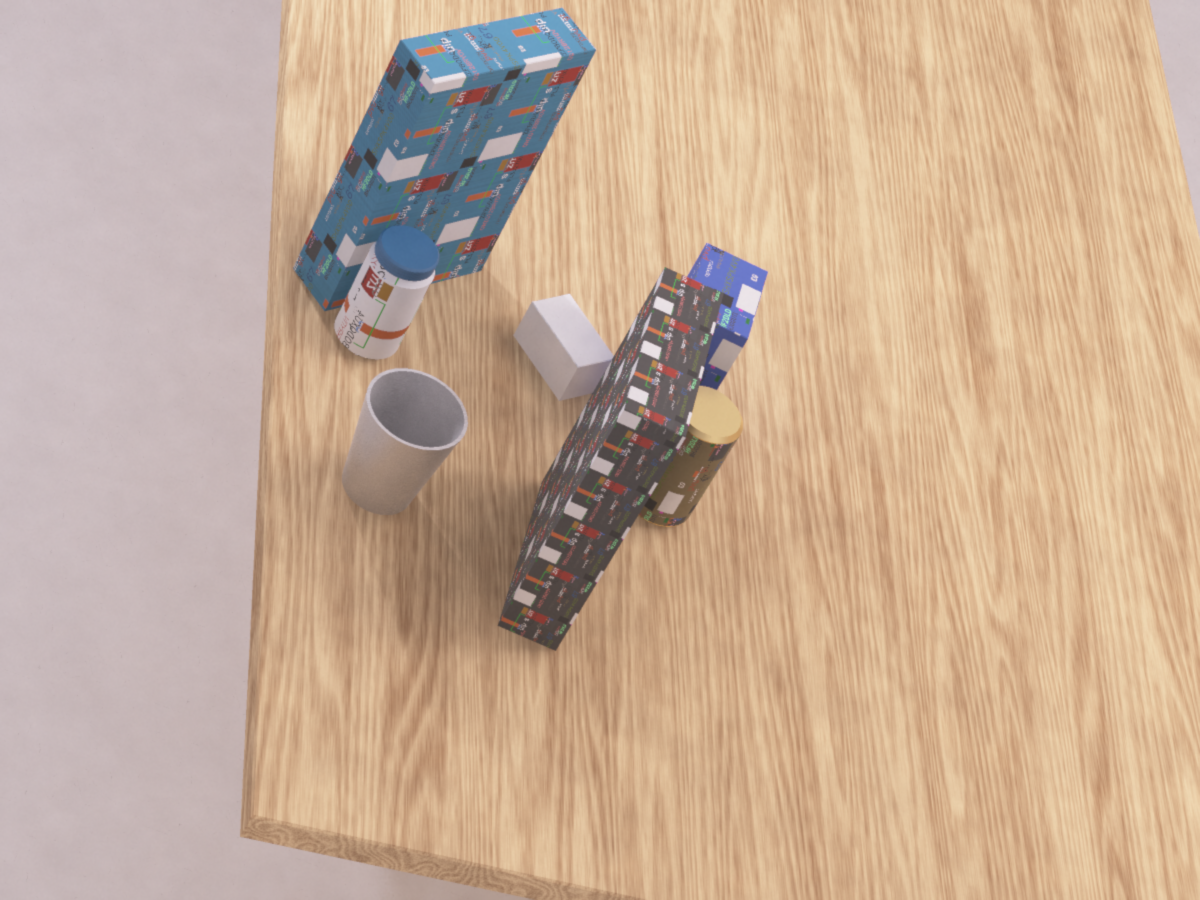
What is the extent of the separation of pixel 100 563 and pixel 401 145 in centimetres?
94.0

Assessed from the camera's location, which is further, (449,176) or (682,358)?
(449,176)

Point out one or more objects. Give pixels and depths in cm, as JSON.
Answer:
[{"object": "cup", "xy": [401, 439], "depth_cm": 289.5}]

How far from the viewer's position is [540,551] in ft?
9.439

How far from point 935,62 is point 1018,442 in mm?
543

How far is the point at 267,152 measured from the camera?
4288 mm

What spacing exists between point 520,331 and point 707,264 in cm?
19.0

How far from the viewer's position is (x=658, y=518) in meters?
3.084

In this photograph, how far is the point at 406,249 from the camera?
302.7 cm

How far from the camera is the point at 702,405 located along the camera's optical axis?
9.957 feet

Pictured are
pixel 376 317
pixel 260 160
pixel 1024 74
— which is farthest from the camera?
pixel 260 160

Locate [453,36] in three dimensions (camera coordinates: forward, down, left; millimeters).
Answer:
(2971, -349, 124)

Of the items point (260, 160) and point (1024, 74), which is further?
point (260, 160)

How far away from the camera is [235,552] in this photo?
3837 millimetres

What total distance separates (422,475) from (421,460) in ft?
0.088

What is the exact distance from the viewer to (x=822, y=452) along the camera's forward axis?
10.642 feet

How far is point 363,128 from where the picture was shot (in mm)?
3007

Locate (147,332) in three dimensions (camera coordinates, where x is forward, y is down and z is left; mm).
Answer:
(4006, -134, 516)
